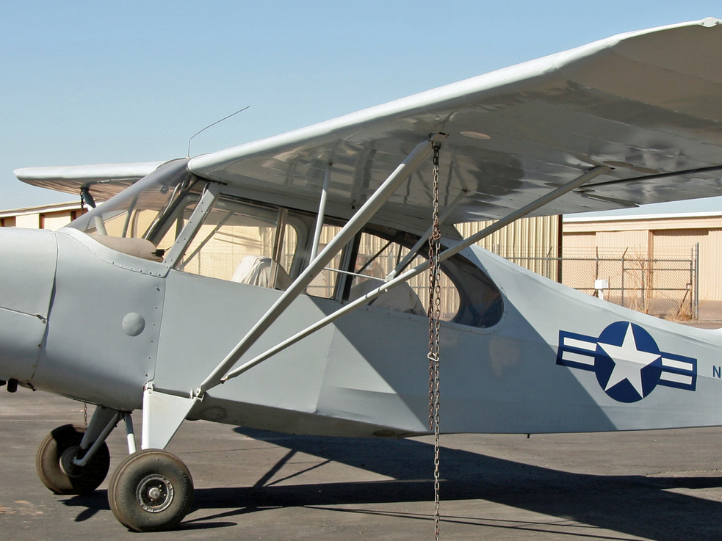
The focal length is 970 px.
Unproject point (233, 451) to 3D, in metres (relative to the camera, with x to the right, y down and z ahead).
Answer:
(-1.40, 1.99, 10.71)

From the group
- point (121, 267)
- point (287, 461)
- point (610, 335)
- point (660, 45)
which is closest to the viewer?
point (660, 45)

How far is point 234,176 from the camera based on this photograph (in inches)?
284

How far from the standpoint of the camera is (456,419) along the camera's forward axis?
789cm

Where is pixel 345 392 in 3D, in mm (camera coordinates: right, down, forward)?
(-119, 954, 7585)

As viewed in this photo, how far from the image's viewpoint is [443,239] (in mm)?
8218

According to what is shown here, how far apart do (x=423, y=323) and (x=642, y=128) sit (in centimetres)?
321

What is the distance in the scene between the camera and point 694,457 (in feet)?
35.1

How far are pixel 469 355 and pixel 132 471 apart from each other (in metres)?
2.86

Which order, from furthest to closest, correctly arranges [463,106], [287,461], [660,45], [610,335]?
1. [287,461]
2. [610,335]
3. [463,106]
4. [660,45]

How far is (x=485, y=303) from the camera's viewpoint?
8.14m

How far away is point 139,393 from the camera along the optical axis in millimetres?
7096

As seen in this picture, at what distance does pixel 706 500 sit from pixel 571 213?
2824mm

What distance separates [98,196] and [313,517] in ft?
16.2

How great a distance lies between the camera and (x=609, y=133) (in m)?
5.25

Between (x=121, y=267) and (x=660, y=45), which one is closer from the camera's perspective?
(x=660, y=45)

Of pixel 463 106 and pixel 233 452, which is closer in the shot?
pixel 463 106

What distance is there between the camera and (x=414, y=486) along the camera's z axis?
887 centimetres

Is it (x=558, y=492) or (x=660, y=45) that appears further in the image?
(x=558, y=492)

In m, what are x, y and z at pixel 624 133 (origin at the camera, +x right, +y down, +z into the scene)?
(1.43, -0.74, 5.23)

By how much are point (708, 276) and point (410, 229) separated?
6094 centimetres

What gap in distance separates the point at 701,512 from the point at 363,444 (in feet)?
15.4

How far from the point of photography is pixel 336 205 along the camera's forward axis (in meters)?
7.71
